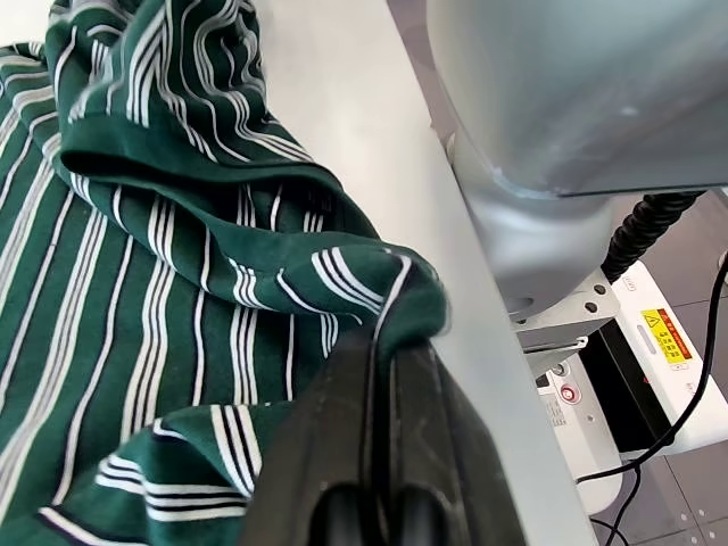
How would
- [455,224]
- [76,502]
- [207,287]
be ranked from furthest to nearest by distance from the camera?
[455,224]
[207,287]
[76,502]

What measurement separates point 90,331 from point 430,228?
0.160 m

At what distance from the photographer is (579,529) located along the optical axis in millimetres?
128

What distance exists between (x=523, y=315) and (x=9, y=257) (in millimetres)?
306

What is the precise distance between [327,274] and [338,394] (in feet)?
0.122

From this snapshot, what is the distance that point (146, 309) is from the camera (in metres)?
0.129

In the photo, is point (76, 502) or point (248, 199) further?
point (248, 199)

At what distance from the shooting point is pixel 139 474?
0.085 m

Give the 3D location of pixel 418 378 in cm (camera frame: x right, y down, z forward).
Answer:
(0.9, 1.6, 6.7)

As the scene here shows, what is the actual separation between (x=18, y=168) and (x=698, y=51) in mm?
271

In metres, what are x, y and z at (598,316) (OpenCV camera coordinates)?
(0.191, 0.016, 0.292)

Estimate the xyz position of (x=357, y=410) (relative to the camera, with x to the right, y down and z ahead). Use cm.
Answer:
(-0.3, 2.0, 6.2)

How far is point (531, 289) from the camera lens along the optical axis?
0.237 m

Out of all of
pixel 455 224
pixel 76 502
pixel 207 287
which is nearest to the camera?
pixel 76 502

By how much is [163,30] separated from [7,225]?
0.111m

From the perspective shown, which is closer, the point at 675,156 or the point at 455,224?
the point at 675,156

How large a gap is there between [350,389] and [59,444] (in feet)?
0.372

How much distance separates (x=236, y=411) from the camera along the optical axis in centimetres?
8.5

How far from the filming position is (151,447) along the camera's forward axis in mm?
83

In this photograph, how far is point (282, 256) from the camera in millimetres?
111

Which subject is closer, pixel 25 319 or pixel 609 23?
pixel 609 23

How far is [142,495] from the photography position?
0.084 m

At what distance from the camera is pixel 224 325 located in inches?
4.92
